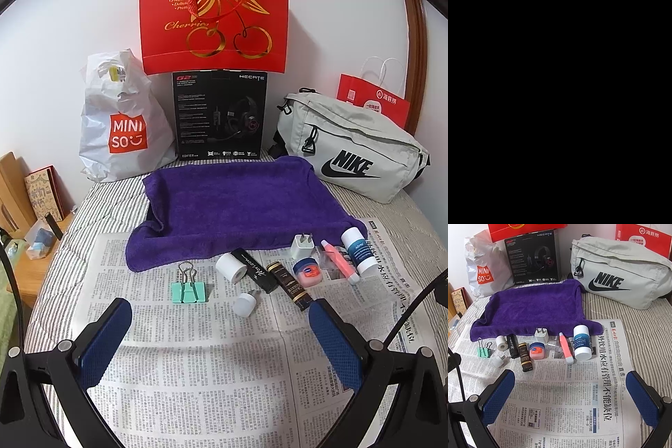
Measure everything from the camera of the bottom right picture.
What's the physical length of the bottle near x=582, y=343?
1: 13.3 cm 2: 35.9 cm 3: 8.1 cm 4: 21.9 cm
3
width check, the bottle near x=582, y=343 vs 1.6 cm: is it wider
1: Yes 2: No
1
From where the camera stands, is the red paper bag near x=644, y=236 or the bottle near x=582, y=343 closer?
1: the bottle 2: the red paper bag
1
